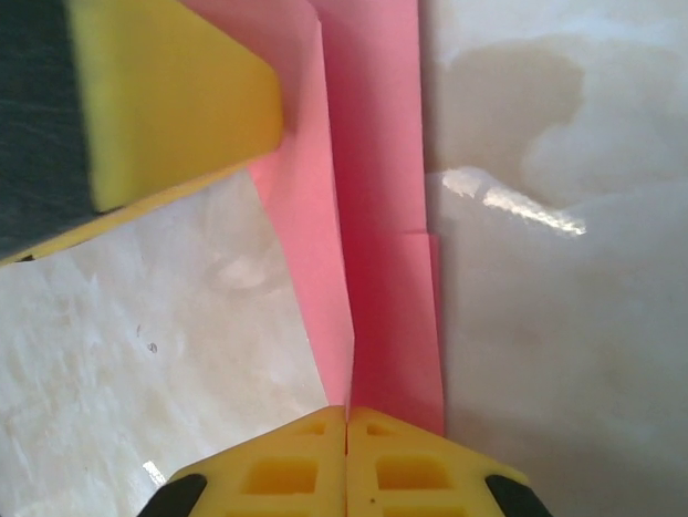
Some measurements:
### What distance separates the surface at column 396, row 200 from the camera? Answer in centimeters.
9

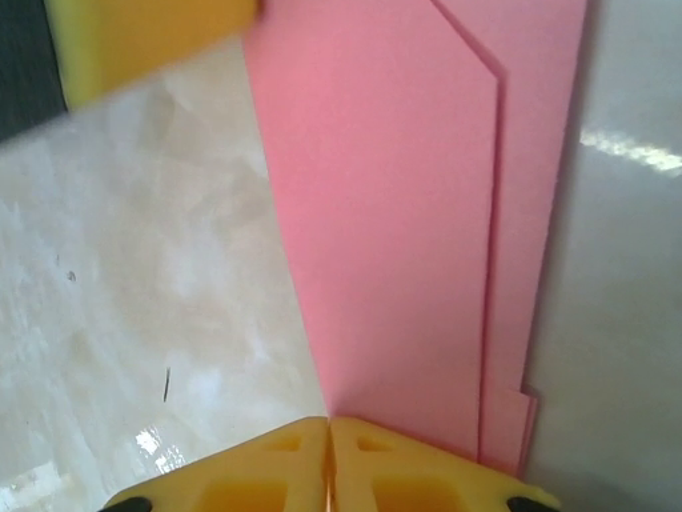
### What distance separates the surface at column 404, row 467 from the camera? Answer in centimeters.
7

